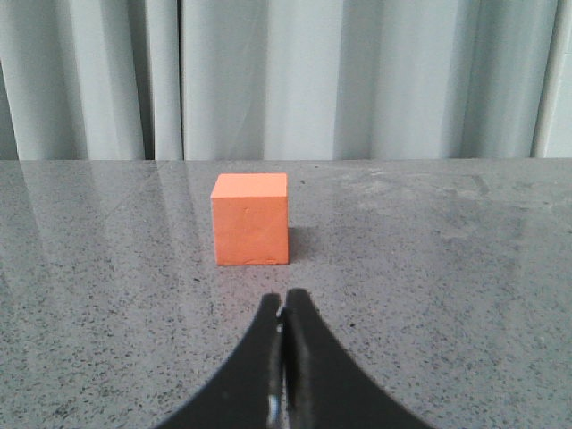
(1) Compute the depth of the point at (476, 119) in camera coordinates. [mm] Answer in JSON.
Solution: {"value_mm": 667}
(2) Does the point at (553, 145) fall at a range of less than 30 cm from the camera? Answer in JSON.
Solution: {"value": false}
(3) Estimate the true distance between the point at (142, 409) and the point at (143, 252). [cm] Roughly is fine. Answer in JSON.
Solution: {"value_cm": 18}
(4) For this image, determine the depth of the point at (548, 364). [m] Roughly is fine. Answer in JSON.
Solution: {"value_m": 0.25}
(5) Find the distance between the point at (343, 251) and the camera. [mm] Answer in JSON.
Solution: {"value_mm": 381}
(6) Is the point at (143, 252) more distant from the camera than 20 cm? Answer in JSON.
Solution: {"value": true}
